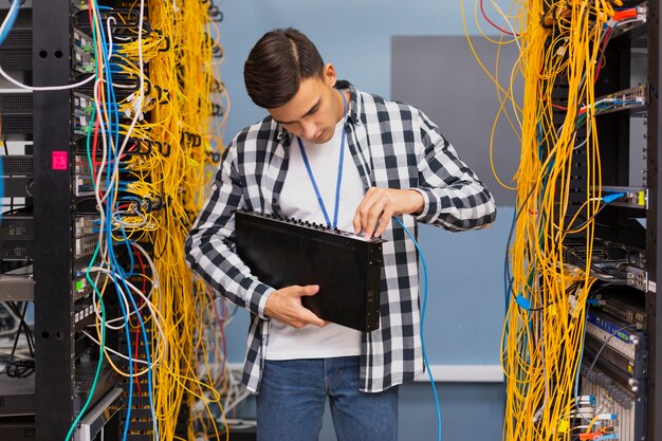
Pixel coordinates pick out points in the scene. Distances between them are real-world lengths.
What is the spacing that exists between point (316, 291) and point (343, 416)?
331mm

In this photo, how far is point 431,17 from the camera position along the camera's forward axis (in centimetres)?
282

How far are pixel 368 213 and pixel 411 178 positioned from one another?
0.92ft

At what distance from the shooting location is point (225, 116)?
9.17ft

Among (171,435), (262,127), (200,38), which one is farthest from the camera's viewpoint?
(200,38)

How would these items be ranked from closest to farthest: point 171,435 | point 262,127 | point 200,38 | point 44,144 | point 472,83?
point 44,144
point 262,127
point 171,435
point 200,38
point 472,83

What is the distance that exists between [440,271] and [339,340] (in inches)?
57.8

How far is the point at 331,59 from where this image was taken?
285cm

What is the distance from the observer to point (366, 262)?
126 cm

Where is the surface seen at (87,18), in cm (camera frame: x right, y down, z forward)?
(-61, -51, 164)

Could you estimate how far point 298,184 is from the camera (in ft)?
4.94

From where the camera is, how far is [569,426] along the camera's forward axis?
161 cm

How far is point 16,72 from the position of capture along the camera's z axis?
1.56 m

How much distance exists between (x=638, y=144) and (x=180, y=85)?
1.64 m

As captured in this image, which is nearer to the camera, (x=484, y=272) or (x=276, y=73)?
(x=276, y=73)

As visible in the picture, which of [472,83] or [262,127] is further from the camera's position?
[472,83]

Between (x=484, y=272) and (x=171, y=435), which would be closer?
(x=171, y=435)

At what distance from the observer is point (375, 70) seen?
9.29 feet

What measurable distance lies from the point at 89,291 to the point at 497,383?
1.99 meters

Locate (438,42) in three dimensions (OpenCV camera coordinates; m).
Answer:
(0.47, -0.77, 2.83)

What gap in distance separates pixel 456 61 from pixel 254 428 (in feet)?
5.88

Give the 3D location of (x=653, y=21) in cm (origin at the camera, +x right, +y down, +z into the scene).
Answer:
(65, -40, 131)

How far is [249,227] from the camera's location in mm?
1490
